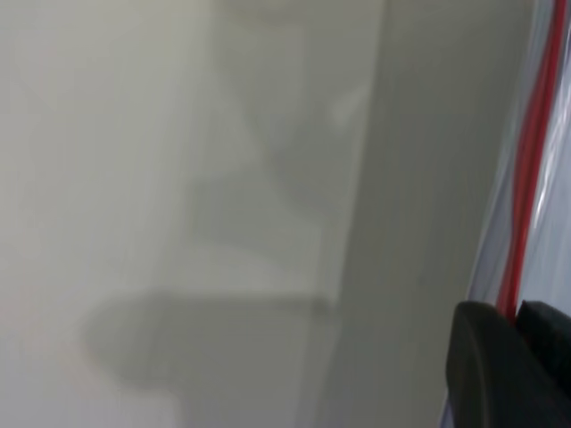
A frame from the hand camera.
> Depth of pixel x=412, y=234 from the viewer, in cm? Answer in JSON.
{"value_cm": 23.6}
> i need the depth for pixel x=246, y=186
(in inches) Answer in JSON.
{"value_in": 9.1}
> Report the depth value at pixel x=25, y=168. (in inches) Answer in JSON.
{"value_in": 8.6}
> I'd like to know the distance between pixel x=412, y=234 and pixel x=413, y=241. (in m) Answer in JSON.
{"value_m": 0.003}
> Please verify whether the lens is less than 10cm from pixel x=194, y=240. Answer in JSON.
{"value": false}
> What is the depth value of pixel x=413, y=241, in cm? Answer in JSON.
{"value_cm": 23.5}
